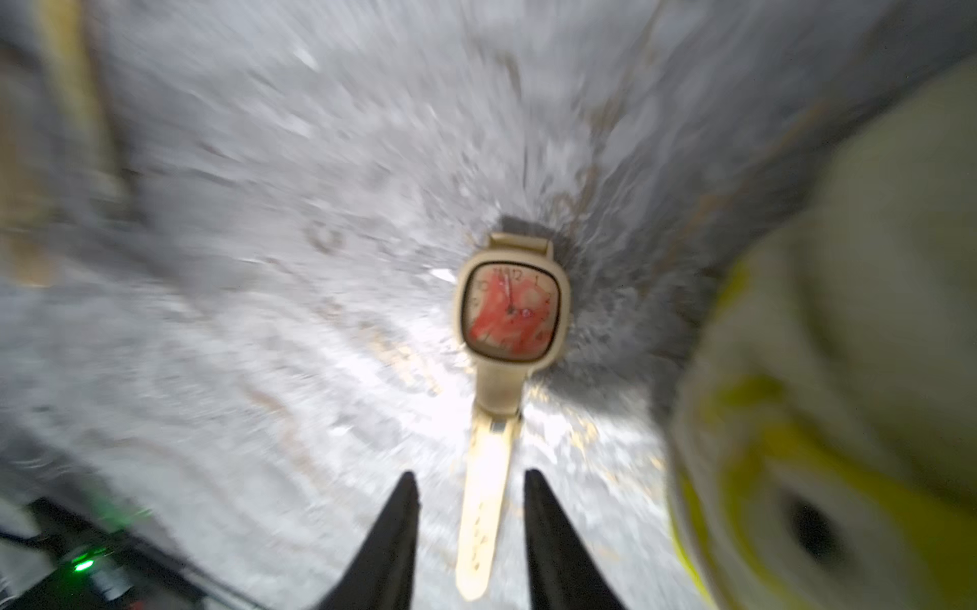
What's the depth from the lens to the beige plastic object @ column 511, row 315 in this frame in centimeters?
about 10.0 centimetres
